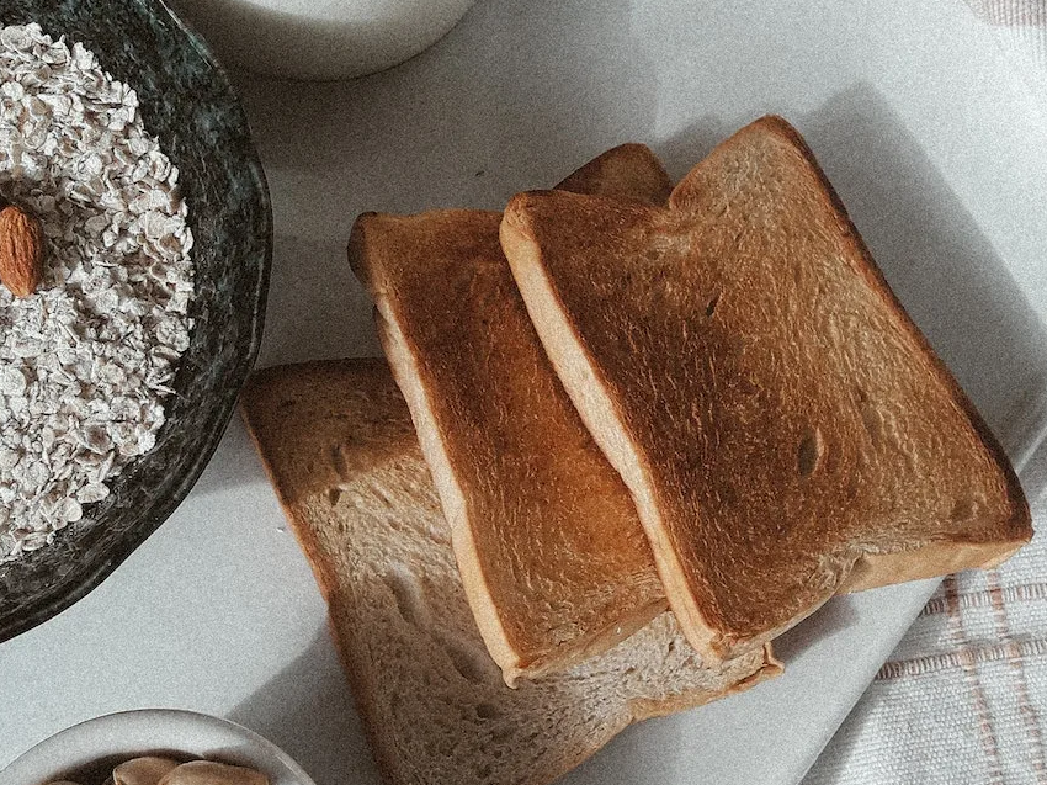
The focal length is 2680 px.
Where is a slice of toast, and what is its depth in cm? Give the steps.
Position in the image: (761, 391)
Endpoints: (577, 194), (917, 577)
Size in pixels = √((917 - 577)² + (577 - 194)²) = 512 px
True size ≈ 10.6 cm
Depth = focal length · true size / size in pixels = 2680 · 10.6 / 512 = 55.5 cm
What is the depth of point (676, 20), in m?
0.612
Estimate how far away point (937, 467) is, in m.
0.557
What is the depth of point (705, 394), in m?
0.547
